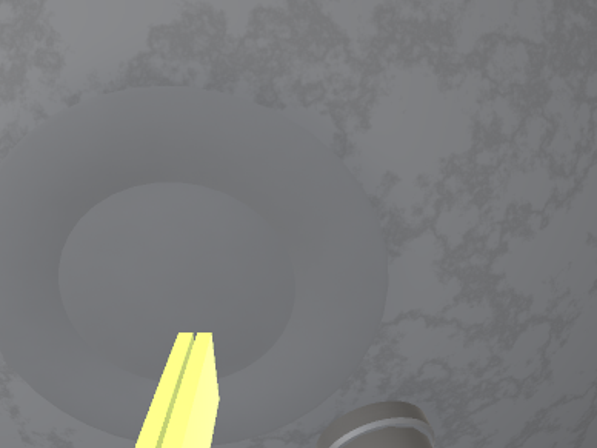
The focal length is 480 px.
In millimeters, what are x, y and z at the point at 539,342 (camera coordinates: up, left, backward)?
(-95, -186, -331)

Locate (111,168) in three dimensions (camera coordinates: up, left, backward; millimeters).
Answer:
(26, 89, -215)

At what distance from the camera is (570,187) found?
0.275 m

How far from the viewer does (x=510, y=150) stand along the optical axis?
0.840ft

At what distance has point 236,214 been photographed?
24.1 cm

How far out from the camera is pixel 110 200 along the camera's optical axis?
226 millimetres

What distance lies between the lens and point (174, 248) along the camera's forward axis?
0.243m

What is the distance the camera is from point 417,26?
0.218 m

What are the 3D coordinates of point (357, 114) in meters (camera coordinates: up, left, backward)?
(0.054, -0.030, -0.233)

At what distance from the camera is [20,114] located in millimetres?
204

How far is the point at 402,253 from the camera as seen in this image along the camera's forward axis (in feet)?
0.893

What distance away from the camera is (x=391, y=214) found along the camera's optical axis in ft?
0.853
